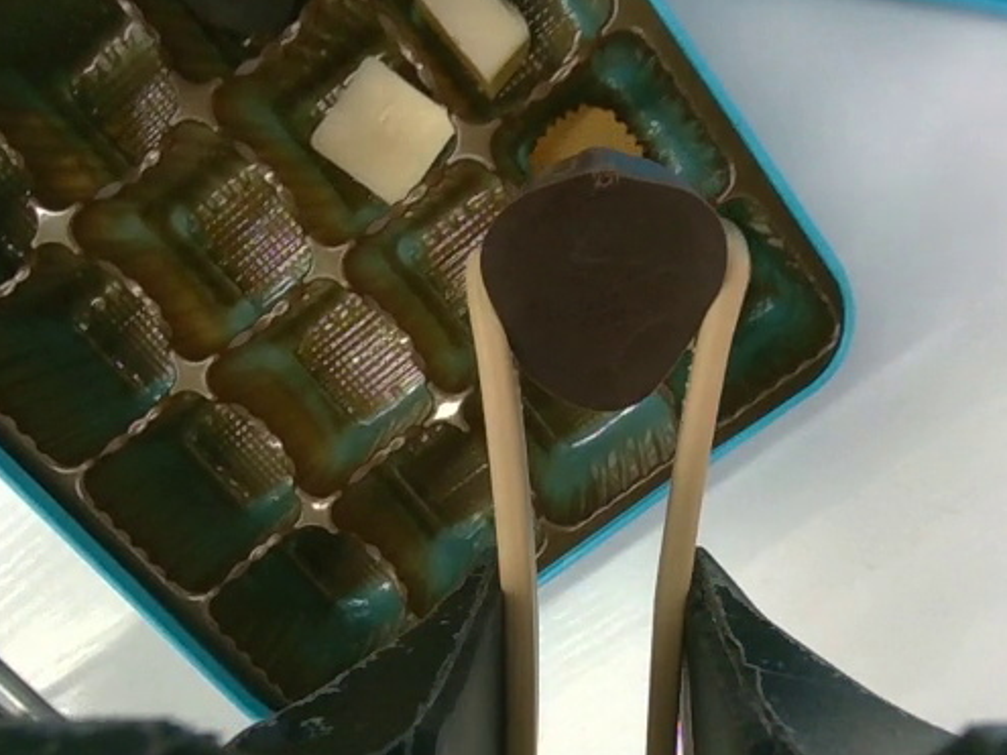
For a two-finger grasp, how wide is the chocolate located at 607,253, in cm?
2.9

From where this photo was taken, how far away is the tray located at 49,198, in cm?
19.8

